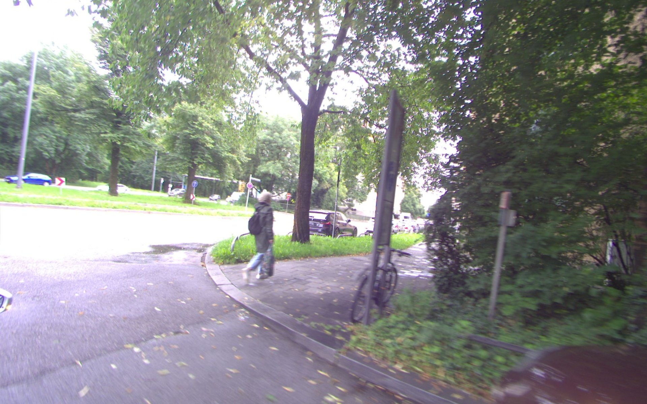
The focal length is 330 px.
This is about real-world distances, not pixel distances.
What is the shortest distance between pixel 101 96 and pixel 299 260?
26971 mm

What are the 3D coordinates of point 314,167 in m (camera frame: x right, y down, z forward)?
(-0.33, -1.39, 10.88)

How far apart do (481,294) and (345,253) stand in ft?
19.0

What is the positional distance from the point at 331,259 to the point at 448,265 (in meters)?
4.29

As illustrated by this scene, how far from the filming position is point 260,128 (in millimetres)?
13990

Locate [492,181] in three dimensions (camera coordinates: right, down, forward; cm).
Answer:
(261, -44, 517)

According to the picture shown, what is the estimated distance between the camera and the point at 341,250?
1084 cm

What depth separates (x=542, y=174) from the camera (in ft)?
14.5

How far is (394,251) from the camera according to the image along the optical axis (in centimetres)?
504

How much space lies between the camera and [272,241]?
604 centimetres

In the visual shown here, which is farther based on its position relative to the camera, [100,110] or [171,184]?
[171,184]

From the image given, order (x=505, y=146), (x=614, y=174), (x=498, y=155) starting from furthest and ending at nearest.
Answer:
(x=498, y=155)
(x=505, y=146)
(x=614, y=174)

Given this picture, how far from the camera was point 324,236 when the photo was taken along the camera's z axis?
46.0 feet

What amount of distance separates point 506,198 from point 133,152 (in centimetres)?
3422

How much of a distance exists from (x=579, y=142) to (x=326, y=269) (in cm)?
548

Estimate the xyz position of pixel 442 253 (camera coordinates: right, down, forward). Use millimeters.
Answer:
(2111, 737, 5950)

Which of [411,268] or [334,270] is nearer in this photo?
[334,270]

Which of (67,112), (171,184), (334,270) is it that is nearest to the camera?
(334,270)

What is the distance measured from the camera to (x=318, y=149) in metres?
13.0

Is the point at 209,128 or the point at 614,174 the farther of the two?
the point at 209,128

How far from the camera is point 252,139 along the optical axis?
1387 centimetres

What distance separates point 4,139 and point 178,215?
4587cm

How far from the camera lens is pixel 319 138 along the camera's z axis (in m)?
13.0
